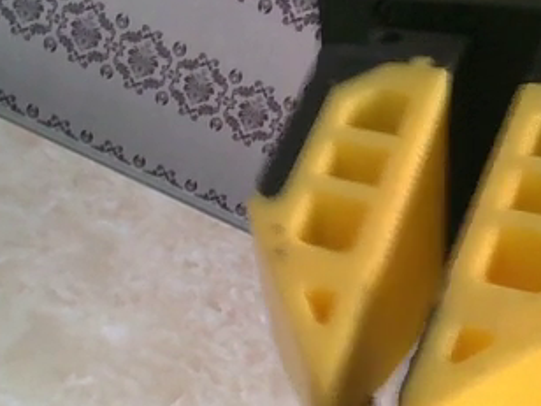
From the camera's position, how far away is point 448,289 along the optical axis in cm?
9.6

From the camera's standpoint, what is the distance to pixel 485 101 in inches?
5.48

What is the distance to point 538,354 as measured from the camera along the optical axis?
0.087 metres

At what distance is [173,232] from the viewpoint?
621mm

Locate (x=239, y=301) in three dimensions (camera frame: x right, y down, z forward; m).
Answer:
(-0.024, 0.082, 0.581)

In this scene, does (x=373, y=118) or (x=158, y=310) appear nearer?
(x=373, y=118)

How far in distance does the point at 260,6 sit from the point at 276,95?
8.7cm

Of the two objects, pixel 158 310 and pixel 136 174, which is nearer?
pixel 158 310

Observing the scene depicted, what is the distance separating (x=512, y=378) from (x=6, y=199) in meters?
0.543

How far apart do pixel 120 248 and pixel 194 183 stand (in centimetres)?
19.4

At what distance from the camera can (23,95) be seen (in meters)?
0.753

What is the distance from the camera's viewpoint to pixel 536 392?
0.091 meters

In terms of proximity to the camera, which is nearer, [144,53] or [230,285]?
[230,285]

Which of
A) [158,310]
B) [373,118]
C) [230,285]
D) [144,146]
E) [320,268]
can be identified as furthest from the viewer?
[144,146]

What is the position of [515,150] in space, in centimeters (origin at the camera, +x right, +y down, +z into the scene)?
(3.9, -0.8, 10.6)

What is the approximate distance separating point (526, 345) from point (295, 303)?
3.4 centimetres

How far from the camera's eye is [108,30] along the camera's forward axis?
2.293 ft

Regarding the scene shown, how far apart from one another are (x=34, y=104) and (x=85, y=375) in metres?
0.381

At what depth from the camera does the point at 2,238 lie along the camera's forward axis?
1.765 ft

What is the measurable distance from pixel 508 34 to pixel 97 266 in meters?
0.463

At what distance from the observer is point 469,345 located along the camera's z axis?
93 millimetres

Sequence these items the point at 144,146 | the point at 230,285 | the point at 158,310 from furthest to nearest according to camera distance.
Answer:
the point at 144,146 > the point at 230,285 > the point at 158,310

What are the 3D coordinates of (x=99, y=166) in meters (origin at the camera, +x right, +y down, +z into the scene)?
(-0.155, -0.033, 0.661)
